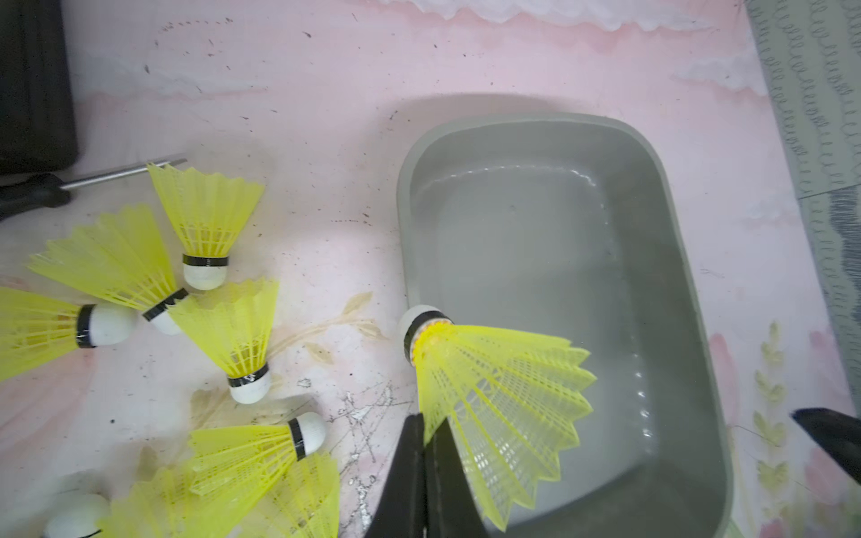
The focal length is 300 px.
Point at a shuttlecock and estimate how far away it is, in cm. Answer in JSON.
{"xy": [207, 202], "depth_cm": 19.2}
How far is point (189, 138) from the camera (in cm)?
23.5
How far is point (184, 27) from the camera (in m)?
0.244
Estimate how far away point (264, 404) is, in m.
0.226
